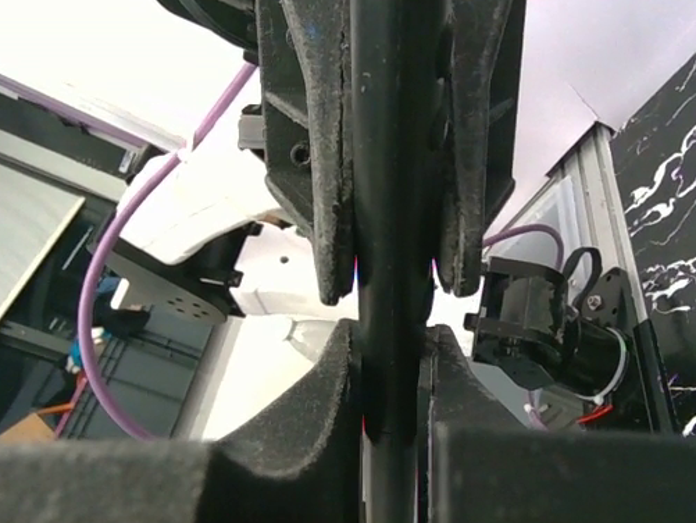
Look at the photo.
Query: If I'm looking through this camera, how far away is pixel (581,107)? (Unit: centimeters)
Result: 66.8
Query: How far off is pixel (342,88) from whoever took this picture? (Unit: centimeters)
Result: 11.3
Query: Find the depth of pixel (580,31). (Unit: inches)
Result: 23.7
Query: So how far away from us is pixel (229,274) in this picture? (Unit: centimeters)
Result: 48.5
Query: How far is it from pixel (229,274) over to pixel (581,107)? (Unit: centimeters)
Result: 44.5
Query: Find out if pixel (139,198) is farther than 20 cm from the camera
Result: yes
